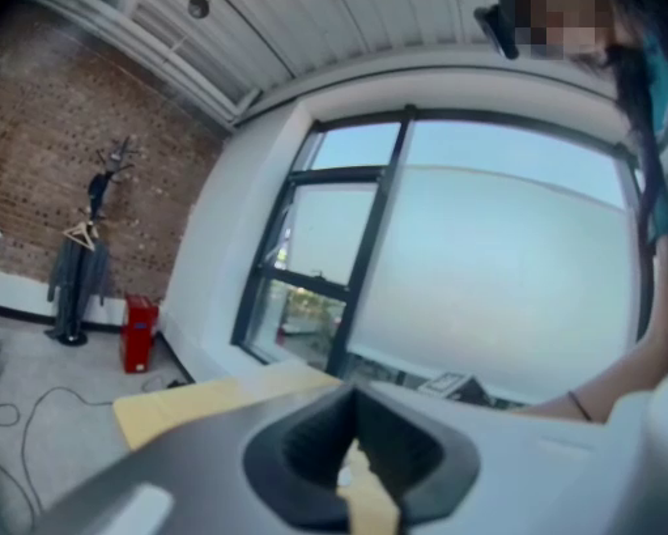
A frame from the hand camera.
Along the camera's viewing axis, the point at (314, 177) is 5.2 feet out.
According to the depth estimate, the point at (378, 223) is 3.9 feet from the camera.
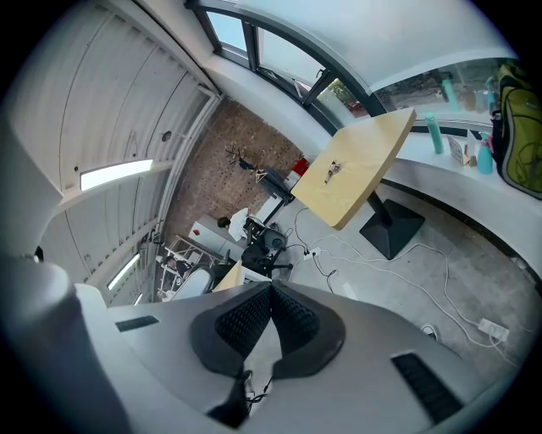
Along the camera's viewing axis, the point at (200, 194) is 10.3 feet out.
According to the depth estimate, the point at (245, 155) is 9.2 feet from the camera.
